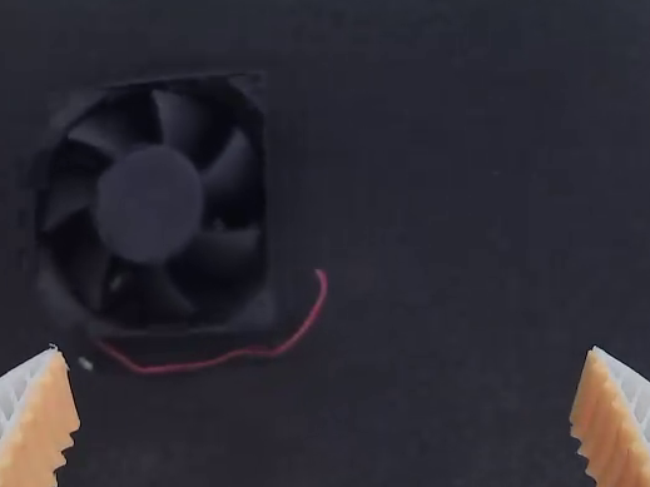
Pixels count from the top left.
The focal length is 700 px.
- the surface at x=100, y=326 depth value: 25.5 cm
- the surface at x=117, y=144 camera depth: 26.1 cm
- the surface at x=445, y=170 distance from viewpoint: 28.8 cm
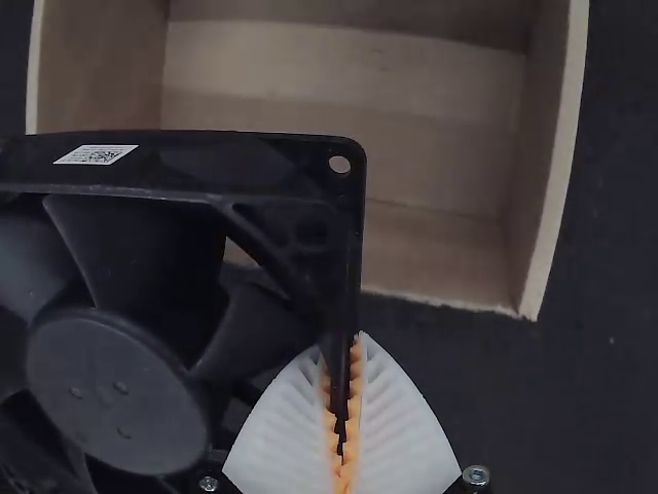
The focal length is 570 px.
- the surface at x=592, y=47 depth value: 20.1 cm
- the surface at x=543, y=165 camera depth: 14.9 cm
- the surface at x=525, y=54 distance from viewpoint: 20.5 cm
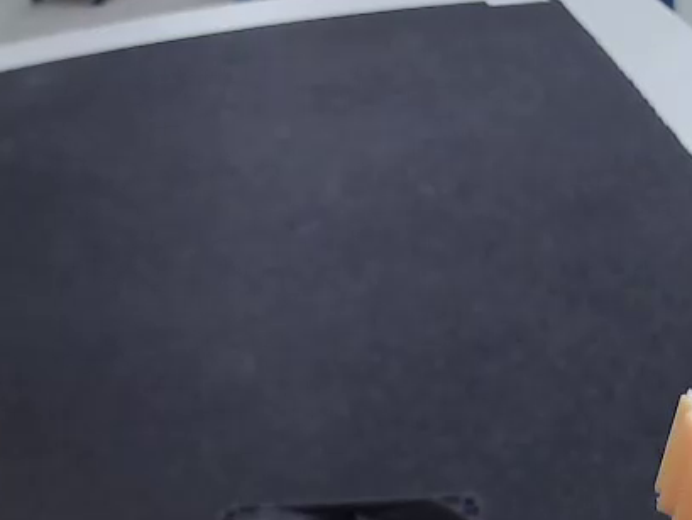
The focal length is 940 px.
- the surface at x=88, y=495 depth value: 38.4 cm
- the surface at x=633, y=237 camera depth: 52.1 cm
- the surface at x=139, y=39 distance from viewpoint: 102.1 cm
